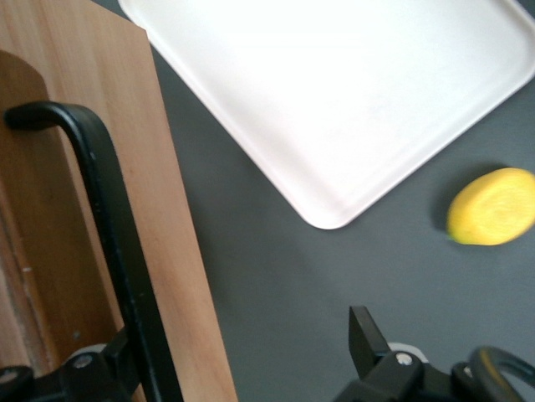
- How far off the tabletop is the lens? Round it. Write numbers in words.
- thirty-six centimetres
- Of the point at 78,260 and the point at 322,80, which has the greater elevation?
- the point at 78,260
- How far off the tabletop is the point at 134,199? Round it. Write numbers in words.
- twenty-two centimetres
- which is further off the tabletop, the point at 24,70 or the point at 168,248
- the point at 24,70
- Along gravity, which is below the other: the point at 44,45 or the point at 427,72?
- the point at 427,72
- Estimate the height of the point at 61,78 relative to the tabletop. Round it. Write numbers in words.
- twenty-four centimetres
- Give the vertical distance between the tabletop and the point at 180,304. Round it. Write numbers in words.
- twenty-one centimetres
